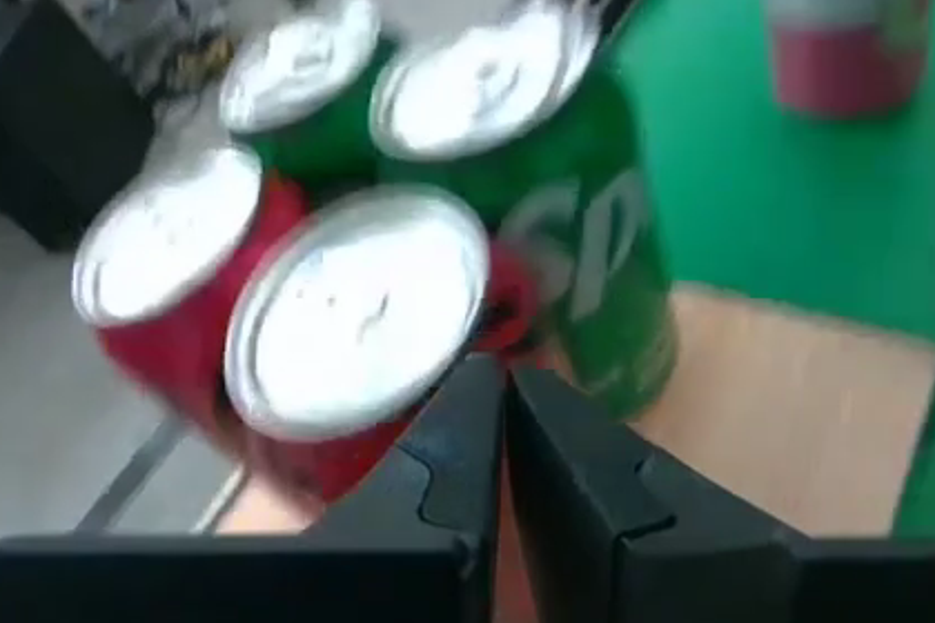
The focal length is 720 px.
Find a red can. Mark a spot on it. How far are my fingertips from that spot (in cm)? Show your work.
Where the fingertips would meet: pixel (502, 386), depth ≈ 11.0 cm
Red can: pixel (352, 323), depth ≈ 13.2 cm
Forward = object depth − fingertip depth = 13.2 − 11.0 = 2.2 cm
Right of the fingertips ≈ -2.5 cm
Down from the fingertips ≈ -0.7 cm
Straight-line distance = √(forward² + right² + down²) = √(2.2² + (-2.5)² + (-0.7)²) = 3.4 cm
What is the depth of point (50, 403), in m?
1.773
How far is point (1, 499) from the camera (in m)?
1.611
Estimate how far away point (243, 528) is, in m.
0.260
